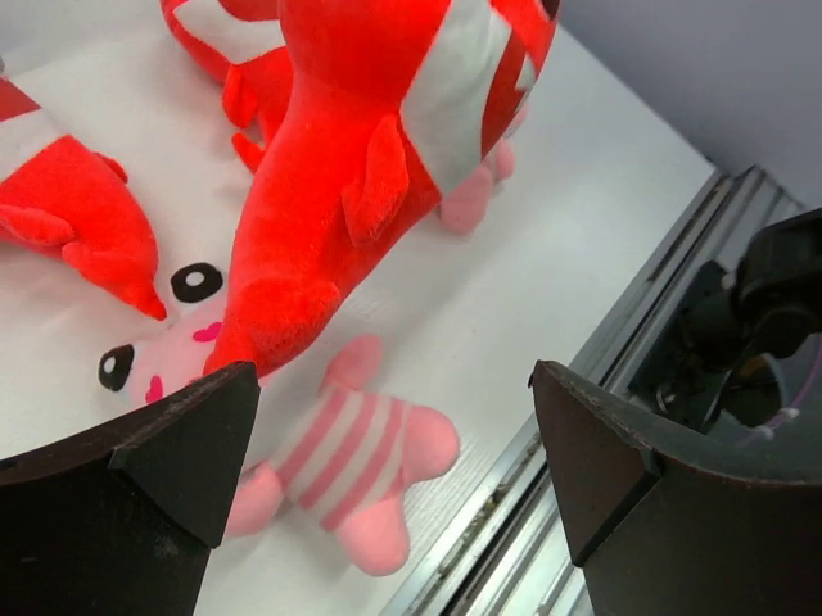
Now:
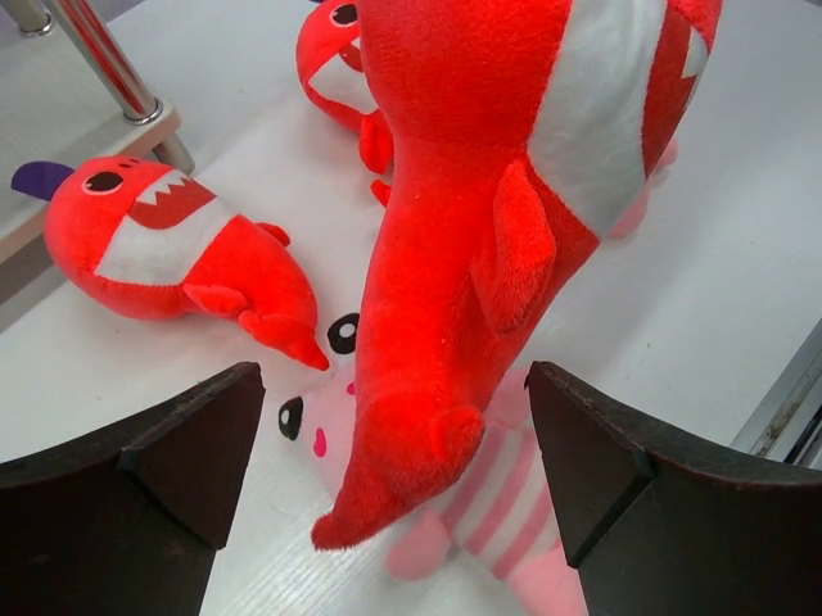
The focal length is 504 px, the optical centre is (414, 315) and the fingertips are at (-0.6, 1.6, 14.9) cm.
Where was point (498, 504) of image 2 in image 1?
[336, 459]
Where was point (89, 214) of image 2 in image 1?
out of view
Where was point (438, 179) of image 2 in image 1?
[328, 115]
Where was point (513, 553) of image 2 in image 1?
[345, 505]
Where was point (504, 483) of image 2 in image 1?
[342, 439]
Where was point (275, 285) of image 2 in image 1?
[111, 221]
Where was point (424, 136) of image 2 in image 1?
[322, 78]
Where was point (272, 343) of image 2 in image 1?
[103, 282]
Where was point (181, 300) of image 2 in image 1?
out of view
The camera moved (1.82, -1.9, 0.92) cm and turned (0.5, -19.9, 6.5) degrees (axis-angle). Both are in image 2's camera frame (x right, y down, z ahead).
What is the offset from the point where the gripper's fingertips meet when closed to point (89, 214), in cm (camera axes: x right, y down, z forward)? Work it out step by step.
In image 1: out of view, so can't triangulate
Depth: about 30.2 cm
Right of the camera: about -19.8 cm
Down from the camera: about -6.1 cm
From the fingertips = (right, down, depth) - fingertips = (-19.8, -6.1, 30.2) - (-0.6, 1.6, 14.9) = (-19.2, -7.7, 15.3) cm
Between the fingers? no
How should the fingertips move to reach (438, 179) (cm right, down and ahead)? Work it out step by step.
In image 1: (328, 115)
Lens distortion: small
Corrected for the turn = (328, 115) rotated by (-0.5, 19.9, -6.5) degrees = (483, 122)
Shift in y = 122 - 179 = -57 px
Pixels from centre = 122 - 315 = -193 px
Depth = (focal length * move down - pixels from centre * move ahead) / shift = (504 * (-1.9) - (-193) * 0.92) / (-57) = (-957.6 - (-177.56)) / (-57) = -780.04 / (-57) = 13.7 cm
Right of the camera = (x - centre x) * depth / focal length = (438 - 414) * 13.7 / 504 = 0.7 cm
Down from the camera = (y - centre y) * depth / focal length = (179 - 315) * 13.7 / 504 = -3.7 cm
From the fingertips = (right, down, depth) - fingertips = (0.7, -3.7, 13.7) - (-0.6, 1.6, 14.9) = (1.3, -5.3, -1.2) cm
Between the fingers? no
